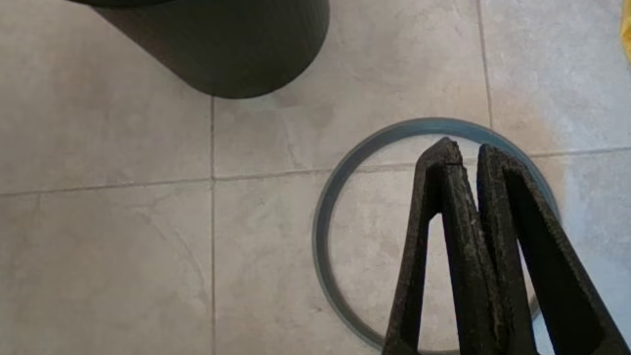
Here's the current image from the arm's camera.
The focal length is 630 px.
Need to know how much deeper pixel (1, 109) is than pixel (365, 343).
5.1 inches behind.

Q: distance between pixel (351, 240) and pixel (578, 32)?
About 13.4 inches apart.

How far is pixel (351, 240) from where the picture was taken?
Pixel (351, 240) sits about 26.1 inches away.

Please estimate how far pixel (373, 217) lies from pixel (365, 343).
About 5.1 inches apart.

